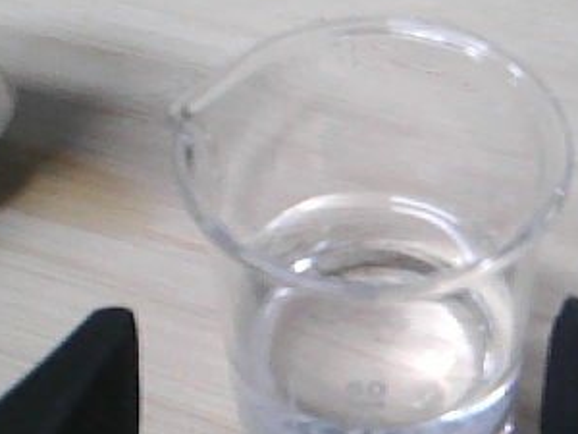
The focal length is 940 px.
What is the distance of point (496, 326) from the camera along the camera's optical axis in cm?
13.3

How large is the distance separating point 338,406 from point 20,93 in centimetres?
12.2

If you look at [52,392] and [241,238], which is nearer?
[52,392]

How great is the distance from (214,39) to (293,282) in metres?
0.134

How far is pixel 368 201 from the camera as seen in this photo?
0.476 ft

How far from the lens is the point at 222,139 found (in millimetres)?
128

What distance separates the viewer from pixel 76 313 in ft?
0.576

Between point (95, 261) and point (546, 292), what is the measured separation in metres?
0.084

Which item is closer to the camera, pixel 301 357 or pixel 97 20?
pixel 301 357

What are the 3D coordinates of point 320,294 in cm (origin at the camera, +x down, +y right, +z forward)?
(0.9, 0.4, 11.2)

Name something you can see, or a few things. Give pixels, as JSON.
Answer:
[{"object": "glass beaker", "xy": [378, 269]}]

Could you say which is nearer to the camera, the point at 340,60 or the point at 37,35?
the point at 340,60

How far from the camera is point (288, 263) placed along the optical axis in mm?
149

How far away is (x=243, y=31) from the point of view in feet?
0.760

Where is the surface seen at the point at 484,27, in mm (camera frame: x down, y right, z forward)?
(-46, 48, 227)

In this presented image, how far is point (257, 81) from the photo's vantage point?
128mm

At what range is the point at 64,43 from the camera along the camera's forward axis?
23.2 centimetres

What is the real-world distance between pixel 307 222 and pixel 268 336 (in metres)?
0.021
